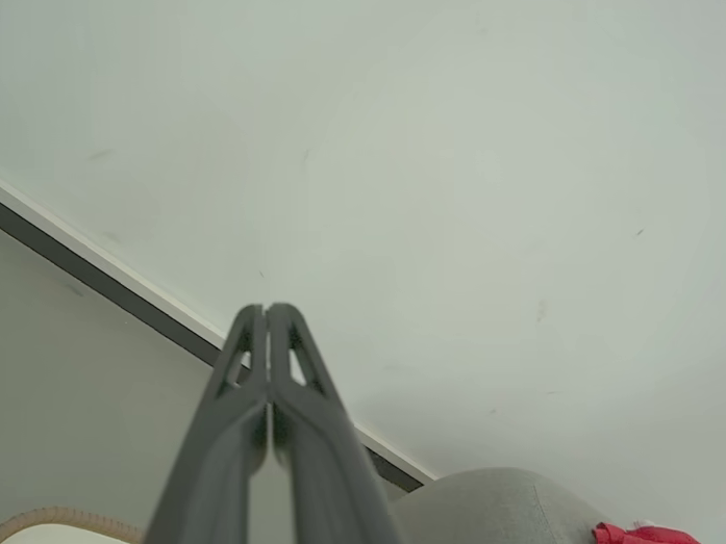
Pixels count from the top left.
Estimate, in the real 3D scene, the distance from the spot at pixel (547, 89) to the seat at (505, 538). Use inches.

~20.2 inches.

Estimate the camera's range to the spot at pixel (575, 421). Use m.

~0.952 metres.

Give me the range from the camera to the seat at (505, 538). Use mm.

~603 millimetres.

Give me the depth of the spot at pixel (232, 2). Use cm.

~53.0 centimetres.

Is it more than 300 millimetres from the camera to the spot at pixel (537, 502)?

Yes.

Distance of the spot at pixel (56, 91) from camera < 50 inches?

Yes.

